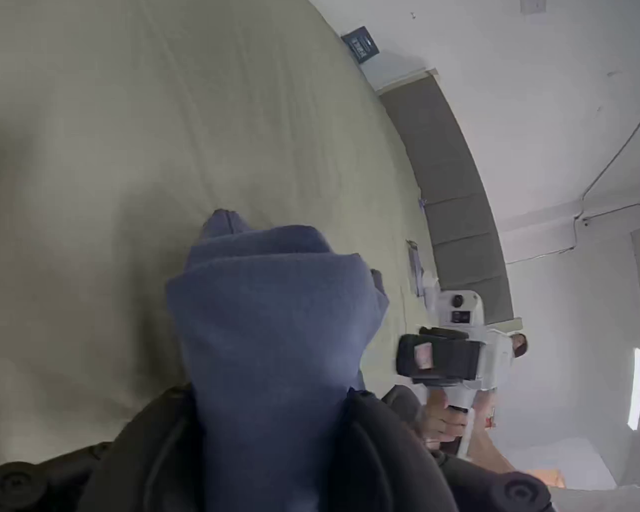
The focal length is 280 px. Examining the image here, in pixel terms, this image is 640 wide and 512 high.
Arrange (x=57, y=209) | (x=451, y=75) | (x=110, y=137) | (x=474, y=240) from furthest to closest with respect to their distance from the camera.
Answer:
(x=451, y=75) → (x=474, y=240) → (x=110, y=137) → (x=57, y=209)

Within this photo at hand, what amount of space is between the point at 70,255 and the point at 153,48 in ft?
0.468

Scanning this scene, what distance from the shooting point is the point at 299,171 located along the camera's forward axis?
0.878 ft

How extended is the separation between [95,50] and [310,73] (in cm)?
37.2

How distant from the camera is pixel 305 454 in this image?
2.95 inches

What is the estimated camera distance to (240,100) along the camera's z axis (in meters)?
0.202

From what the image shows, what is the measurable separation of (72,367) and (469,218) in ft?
3.851

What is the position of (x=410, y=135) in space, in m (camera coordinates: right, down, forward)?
(0.415, -0.528, 1.154)

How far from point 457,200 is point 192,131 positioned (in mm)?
1098

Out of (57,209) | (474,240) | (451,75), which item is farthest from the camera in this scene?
(451,75)

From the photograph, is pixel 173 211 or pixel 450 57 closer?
pixel 173 211

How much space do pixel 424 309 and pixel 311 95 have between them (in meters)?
0.711

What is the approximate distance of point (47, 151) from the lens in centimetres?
7.1

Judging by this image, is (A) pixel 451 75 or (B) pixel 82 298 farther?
(A) pixel 451 75

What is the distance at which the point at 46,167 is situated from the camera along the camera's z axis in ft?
0.232

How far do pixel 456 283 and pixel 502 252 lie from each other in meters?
0.219

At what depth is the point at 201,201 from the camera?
0.485 ft

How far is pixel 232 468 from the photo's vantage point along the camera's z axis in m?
0.069

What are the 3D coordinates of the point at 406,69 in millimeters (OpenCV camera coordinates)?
(470, -924, 1194)

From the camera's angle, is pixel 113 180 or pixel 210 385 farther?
pixel 113 180

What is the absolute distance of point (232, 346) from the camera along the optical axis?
0.259 ft

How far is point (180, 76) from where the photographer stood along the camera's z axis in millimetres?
145

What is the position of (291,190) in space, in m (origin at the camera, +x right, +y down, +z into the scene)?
(-0.024, -0.059, 0.247)
